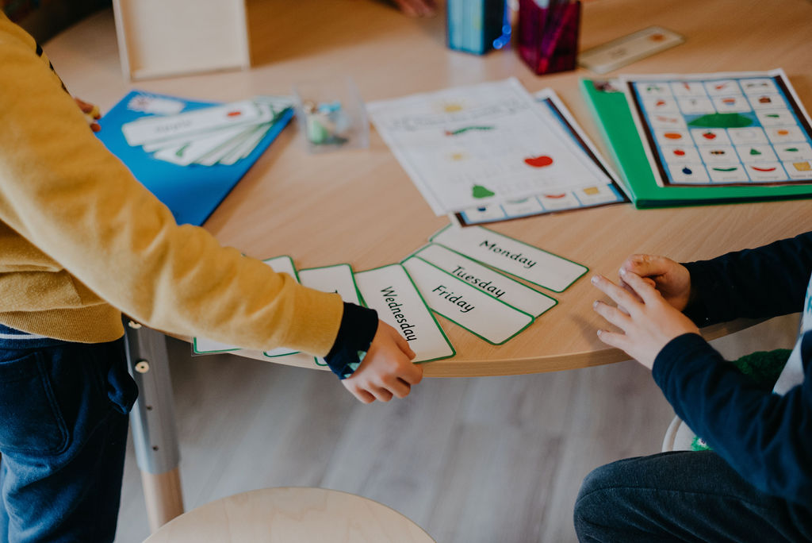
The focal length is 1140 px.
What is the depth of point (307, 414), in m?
1.923
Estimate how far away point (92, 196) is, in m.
1.033
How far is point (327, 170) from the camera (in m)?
1.444
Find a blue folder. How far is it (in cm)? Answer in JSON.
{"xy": [176, 178], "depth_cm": 140.9}
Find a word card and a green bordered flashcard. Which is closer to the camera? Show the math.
Word card: pixel (207, 132), depth ≈ 150.0 cm
Green bordered flashcard: pixel (511, 256), depth ≈ 128.4 cm
Compare the depths: 128.4 < 150.0
Closer: green bordered flashcard
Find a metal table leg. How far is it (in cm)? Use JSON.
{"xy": [155, 425], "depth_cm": 140.6}
